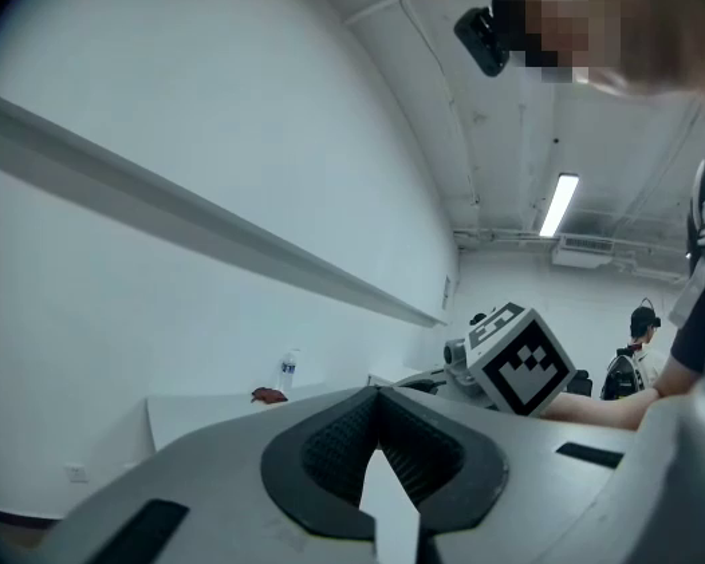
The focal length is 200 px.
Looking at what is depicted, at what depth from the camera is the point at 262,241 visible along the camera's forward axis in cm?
81.8

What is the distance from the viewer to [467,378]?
128mm

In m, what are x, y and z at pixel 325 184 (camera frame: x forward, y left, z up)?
(0.876, 0.129, 0.445)

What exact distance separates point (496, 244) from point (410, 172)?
2737 millimetres

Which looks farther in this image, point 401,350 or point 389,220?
point 401,350

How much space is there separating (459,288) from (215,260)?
154.05 inches

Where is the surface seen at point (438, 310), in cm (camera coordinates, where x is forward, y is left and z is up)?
(275.5, -125.2, -40.6)

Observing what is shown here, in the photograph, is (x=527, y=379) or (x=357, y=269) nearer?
(x=527, y=379)

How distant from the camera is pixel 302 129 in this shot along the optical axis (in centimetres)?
73.1

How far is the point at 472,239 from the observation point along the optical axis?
3185 millimetres

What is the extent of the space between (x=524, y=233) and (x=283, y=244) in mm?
3642

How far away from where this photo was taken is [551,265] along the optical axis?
8.850 ft

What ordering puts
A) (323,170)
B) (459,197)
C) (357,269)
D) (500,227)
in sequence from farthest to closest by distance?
(500,227)
(459,197)
(357,269)
(323,170)

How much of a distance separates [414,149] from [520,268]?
119.53 inches

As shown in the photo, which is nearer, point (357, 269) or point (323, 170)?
point (323, 170)

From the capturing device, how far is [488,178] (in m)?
2.030

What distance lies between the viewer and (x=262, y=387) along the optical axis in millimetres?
863

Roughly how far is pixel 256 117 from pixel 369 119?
78.9 cm

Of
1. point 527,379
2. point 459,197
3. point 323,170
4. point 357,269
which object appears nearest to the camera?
point 527,379

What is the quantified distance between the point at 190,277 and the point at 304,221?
0.477 meters

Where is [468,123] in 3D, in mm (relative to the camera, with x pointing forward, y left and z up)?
(1483, -1071, 1539)

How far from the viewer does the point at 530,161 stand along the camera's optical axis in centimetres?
152.8

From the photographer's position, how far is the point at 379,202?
49.32 inches
